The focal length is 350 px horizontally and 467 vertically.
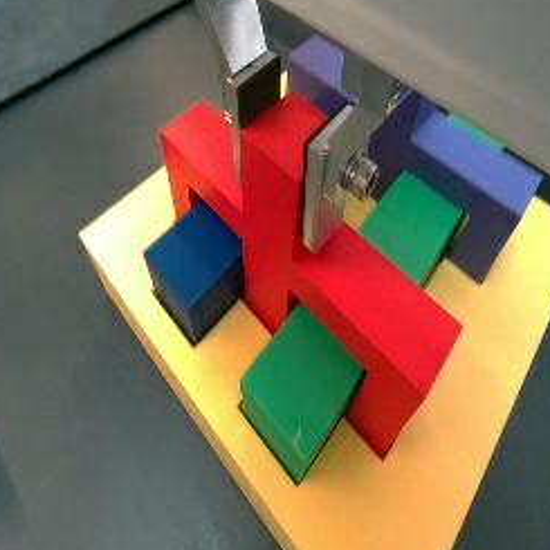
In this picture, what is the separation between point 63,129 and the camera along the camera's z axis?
34.1cm

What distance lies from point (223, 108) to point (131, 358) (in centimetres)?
21.3

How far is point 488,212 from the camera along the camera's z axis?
18.4 centimetres

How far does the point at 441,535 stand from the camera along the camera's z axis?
14.9cm

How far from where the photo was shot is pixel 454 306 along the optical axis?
0.658ft

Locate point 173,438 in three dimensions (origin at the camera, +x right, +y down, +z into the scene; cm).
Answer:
(-6.3, 7.6, 21.6)

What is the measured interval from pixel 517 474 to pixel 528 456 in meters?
0.01

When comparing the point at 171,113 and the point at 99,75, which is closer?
the point at 171,113

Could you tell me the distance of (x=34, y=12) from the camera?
0.36 metres

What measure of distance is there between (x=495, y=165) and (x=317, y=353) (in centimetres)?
12.7

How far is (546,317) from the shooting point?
19.8 centimetres

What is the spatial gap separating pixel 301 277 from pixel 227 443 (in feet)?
0.23

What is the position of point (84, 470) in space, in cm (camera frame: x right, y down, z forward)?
(-11.5, 8.8, 20.7)

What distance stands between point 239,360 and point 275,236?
62 millimetres

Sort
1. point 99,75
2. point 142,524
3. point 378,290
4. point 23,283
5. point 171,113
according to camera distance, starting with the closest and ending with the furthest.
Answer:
1. point 378,290
2. point 142,524
3. point 23,283
4. point 171,113
5. point 99,75

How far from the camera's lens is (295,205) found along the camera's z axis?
0.409ft

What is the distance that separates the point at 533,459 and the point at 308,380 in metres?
0.17

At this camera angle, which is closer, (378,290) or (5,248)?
(378,290)

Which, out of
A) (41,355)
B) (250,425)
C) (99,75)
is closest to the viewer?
(250,425)

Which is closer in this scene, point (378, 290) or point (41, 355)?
point (378, 290)

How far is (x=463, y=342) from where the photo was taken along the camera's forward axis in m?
0.19

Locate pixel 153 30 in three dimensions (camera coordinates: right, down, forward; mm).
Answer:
(-149, -226, 422)

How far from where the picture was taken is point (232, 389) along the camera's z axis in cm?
17.5
